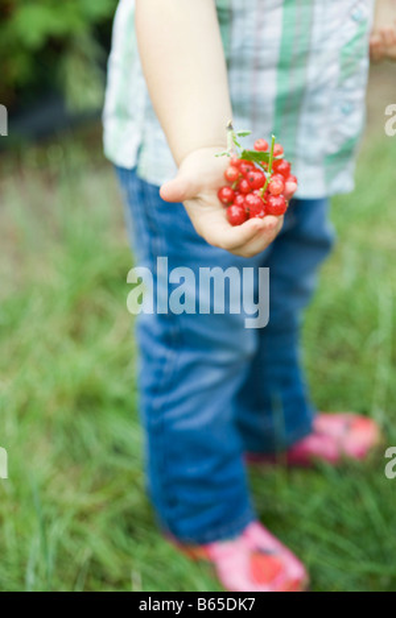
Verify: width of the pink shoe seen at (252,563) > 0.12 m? Nope
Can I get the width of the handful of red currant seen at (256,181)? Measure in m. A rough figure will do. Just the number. 0.06
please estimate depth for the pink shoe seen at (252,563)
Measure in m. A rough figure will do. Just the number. 1.09
